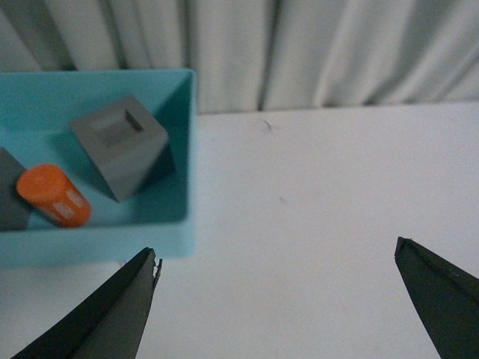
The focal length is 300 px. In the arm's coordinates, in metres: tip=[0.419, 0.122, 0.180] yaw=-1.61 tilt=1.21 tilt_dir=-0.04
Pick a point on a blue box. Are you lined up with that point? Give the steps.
Blue box: at (145, 213)
Spot straight below the gripper: below the image
Gap right in the image ≈ -0.130 m
Gap up in the image ≈ 0.167 m
Image right, in the arm's axes = (cos(yaw), sin(yaw)) = (cos(-1.61), sin(-1.61)) = (-0.039, -0.999)
Image up, in the arm's axes = (-sin(yaw), cos(yaw)) = (0.999, -0.039)
Move = gap right × image right + gap up × image up = -0.130 × (-0.039, -0.999) + 0.167 × (0.999, -0.039) = (0.172, 0.123) m
New position = tip + move = (0.419, 0.122) + (0.172, 0.123) = (0.591, 0.245) m
Length of the move = √(0.172² + 0.123²) = 0.211 m
Lined up (within 0.02 m)? 0.211 ≥ 0.02, so no
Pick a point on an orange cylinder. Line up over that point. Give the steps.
Orange cylinder: at (46, 186)
Spot straight below the gripper: below the image
Gap right in the image ≈ -0.216 m
Gap up in the image ≈ 0.149 m
Image right, in the arm's axes = (cos(yaw), sin(yaw)) = (cos(-1.61), sin(-1.61)) = (-0.039, -0.999)
Image up, in the arm's axes = (-sin(yaw), cos(yaw)) = (0.999, -0.039)
Move = gap right × image right + gap up × image up = -0.216 × (-0.039, -0.999) + 0.149 × (0.999, -0.039) = (0.157, 0.210) m
New position = tip + move = (0.419, 0.122) + (0.157, 0.210) = (0.576, 0.332) m
Length of the move = √(0.157² + 0.210²) = 0.262 m
Lined up before the move (within 0.02 m)? 0.262 ≥ 0.02, so no
